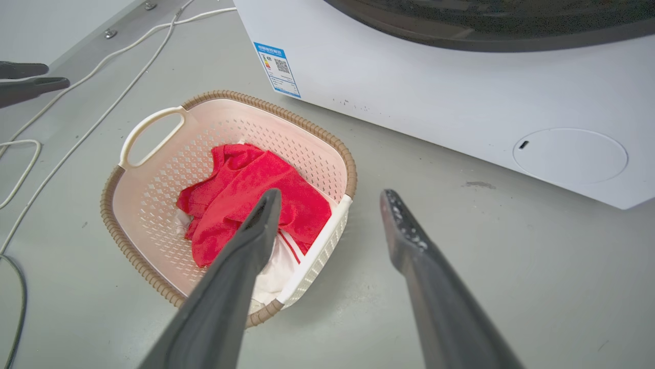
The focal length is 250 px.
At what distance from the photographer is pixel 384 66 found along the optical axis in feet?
1.13

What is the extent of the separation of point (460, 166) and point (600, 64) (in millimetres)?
239

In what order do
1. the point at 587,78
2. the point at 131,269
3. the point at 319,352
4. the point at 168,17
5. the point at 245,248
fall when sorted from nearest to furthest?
the point at 245,248 < the point at 587,78 < the point at 319,352 < the point at 131,269 < the point at 168,17

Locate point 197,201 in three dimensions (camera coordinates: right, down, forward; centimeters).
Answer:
(-21.4, 3.4, 42.0)

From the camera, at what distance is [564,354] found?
29.0 cm

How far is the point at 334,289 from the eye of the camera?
369 millimetres

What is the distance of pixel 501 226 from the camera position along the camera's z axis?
14.88 inches

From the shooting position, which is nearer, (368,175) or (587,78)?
(587,78)

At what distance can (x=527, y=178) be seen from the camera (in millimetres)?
407

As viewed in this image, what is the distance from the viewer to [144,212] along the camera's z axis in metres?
0.36

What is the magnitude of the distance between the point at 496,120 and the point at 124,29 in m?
1.27

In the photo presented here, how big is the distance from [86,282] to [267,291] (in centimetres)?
37.4

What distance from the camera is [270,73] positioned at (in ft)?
1.63

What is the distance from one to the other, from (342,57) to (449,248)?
1.073 feet

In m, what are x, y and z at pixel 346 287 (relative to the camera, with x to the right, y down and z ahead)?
(0.031, 0.157, 0.369)

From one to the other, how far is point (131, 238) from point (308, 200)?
0.23 metres

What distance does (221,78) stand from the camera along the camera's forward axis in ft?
2.20

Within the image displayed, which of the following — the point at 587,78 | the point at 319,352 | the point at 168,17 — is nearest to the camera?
the point at 587,78

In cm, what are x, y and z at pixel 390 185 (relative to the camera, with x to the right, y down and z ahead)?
(11.4, 0.7, 43.9)

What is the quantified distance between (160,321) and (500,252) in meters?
0.53

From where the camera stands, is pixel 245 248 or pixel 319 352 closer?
pixel 245 248

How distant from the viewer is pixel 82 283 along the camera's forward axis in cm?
43.8

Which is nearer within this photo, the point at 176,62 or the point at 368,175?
the point at 368,175
